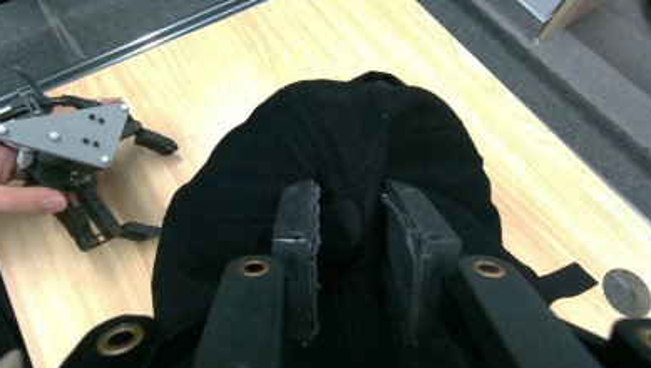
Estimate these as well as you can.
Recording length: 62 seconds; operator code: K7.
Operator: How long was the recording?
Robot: 62 seconds
Operator: Could you estimate how far pixel column 99, row 315 is from the camera?
Robot: It's about 33.1 cm away.
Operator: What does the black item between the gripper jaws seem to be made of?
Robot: Fabric
Operator: how far away is the small button at column 345, row 221 from the camera in this shot
Robot: The depth is 9.9 cm.
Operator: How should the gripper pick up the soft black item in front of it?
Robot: Pinch a fold of it gently between the jaws and lift slowly so it doesn't slip.
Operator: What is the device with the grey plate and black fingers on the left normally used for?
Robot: Gripping objects
